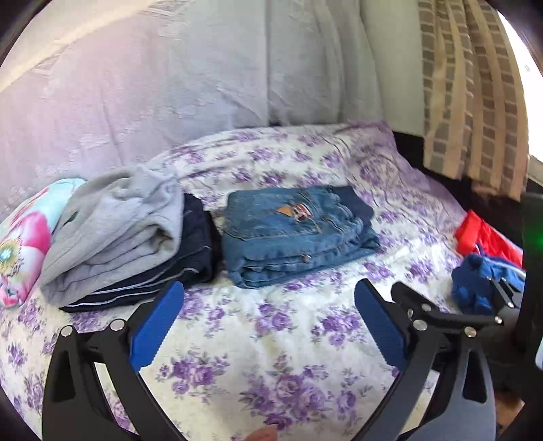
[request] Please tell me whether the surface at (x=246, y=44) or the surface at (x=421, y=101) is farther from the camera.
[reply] That's the surface at (x=421, y=101).
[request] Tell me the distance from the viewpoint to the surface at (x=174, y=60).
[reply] I'd say 39.2 centimetres.
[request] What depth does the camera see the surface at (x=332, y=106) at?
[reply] 58.4 centimetres from the camera.
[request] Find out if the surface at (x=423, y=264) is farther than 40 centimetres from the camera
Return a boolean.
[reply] False
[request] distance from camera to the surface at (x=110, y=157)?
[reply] 46.8 centimetres.
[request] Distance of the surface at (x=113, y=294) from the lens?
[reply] 19.8 centimetres from the camera.
